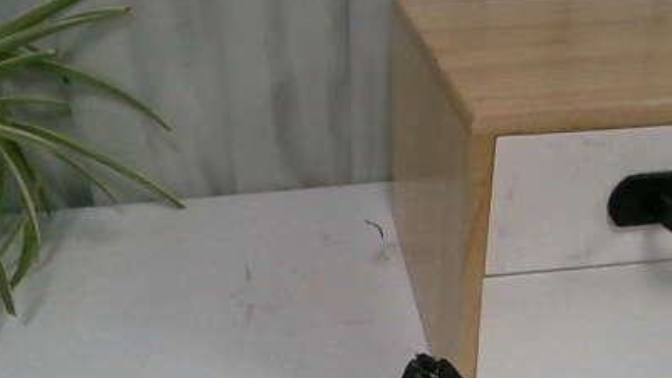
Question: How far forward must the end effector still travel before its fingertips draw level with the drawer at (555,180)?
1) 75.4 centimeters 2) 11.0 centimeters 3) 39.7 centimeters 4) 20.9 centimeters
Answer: 4) 20.9 centimeters

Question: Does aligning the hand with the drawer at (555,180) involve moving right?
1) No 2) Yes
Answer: 2) Yes

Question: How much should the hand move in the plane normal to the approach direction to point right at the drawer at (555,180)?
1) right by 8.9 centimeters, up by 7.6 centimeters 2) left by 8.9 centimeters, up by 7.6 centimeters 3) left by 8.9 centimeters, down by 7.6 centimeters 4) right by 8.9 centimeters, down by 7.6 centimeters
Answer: 4) right by 8.9 centimeters, down by 7.6 centimeters

